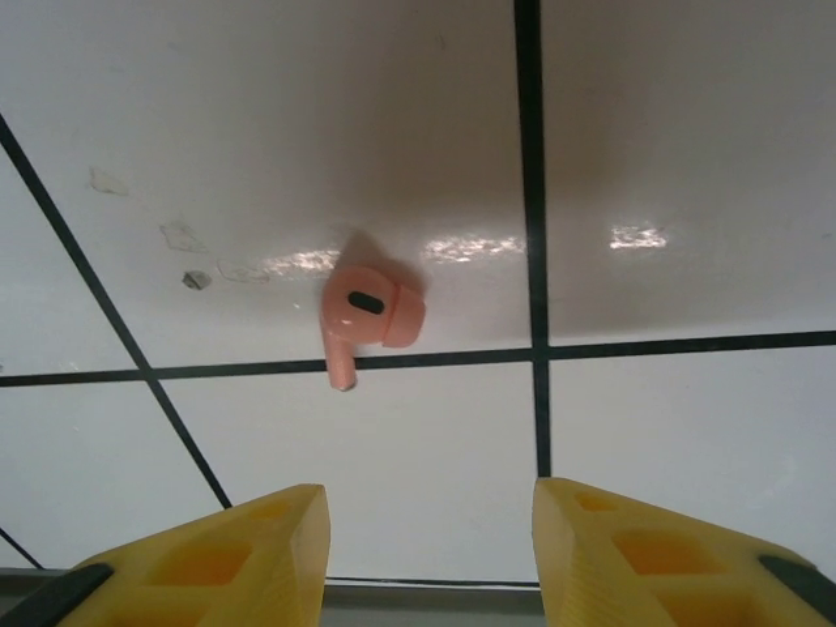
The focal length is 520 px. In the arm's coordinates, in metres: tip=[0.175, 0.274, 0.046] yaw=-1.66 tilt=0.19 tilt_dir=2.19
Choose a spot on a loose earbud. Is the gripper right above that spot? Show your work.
Loose earbud: pixel (366, 311)
Spot straight below the gripper: (448, 378)
Offset right in the picture: about -0.015 m
Offset up in the picture: about 0.025 m
Picture right, in the arm's axes = (cos(yaw), sin(yaw)) = (cos(-1.66), sin(-1.66)) = (-0.089, -0.996)
Picture up, in the arm's axes = (-sin(yaw), cos(yaw)) = (0.996, -0.089)
Move = offset right * picture right + offset up * picture up = -0.015 * (-0.089, -0.996) + 0.025 * (0.996, -0.089) = (0.026, 0.013) m
New position = tip + move = (0.175, 0.274) + (0.026, 0.013) = (0.201, 0.287) m
Length of the move = sqrt(0.026^2 + 0.013^2) = 0.029 m
Lined up (within 0.02 m)? 0.029 >= 0.02, so no
